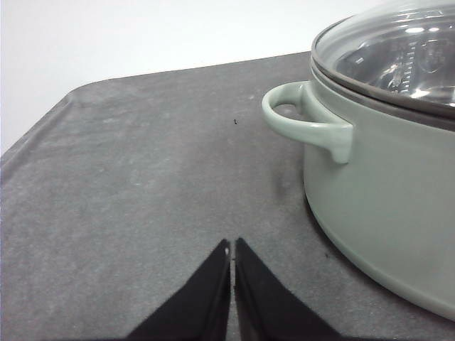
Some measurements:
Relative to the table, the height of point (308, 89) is 12.7 centimetres.
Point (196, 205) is 0.0 centimetres above the table.
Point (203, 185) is 0.0 centimetres above the table.
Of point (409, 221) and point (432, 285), point (432, 285) is lower.
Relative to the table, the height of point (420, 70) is 9.4 centimetres.
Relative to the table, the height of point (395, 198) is 9.6 centimetres.
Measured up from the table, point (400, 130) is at 13.3 centimetres.
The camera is 21.3 centimetres above the table.
